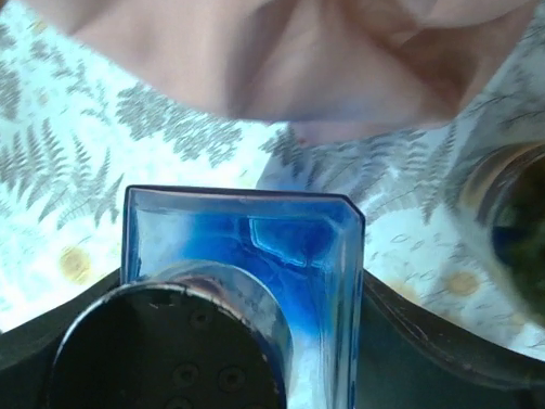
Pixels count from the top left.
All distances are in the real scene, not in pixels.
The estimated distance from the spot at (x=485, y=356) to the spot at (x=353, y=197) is 30 centimetres.
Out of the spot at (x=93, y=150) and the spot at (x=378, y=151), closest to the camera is the spot at (x=378, y=151).
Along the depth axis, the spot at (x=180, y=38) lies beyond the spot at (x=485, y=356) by 6 centimetres.
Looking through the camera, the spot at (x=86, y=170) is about 42 centimetres away.
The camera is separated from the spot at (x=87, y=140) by 42 centimetres.
